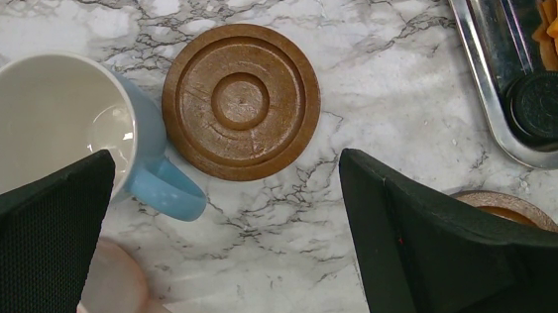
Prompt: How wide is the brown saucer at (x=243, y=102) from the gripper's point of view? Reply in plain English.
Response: The breadth of the brown saucer at (x=243, y=102) is about 0.108 m.

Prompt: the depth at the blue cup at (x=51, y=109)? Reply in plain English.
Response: In camera coordinates, the blue cup at (x=51, y=109) has a depth of 0.230 m.

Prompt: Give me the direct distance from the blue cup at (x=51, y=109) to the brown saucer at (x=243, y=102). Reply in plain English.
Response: The segment joining the blue cup at (x=51, y=109) and the brown saucer at (x=243, y=102) has a length of 0.122 m.

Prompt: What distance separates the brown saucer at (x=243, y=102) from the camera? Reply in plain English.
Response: The camera sees the brown saucer at (x=243, y=102) at a depth of 0.272 m.

